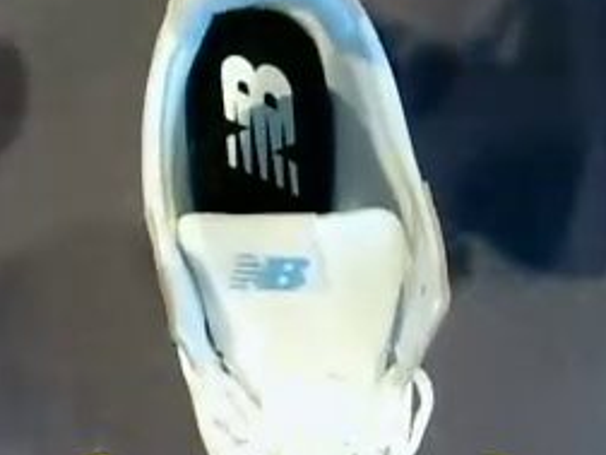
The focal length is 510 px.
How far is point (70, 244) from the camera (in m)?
0.247
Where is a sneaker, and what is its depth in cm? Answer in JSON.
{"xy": [289, 318], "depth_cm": 15.2}
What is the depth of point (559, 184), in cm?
24.8
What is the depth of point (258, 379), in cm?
16.0
